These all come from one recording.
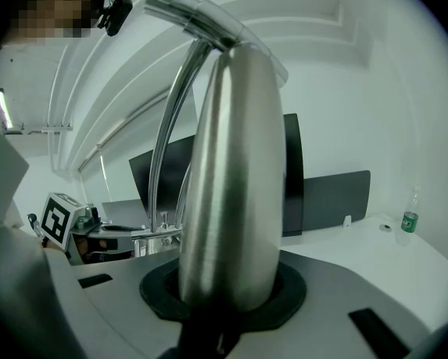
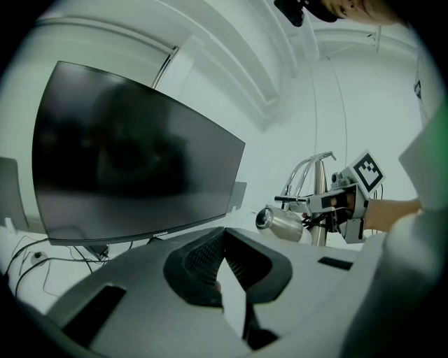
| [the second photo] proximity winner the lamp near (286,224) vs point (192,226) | The lamp near (286,224). |
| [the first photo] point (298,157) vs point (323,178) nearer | Point (298,157). |
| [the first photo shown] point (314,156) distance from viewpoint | 42.6 cm. |
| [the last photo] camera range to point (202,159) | 30.1 cm. |
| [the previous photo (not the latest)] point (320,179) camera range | 38.4 cm. |
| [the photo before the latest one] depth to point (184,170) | 36.0 cm. |
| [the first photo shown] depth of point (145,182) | 41.3 cm. |
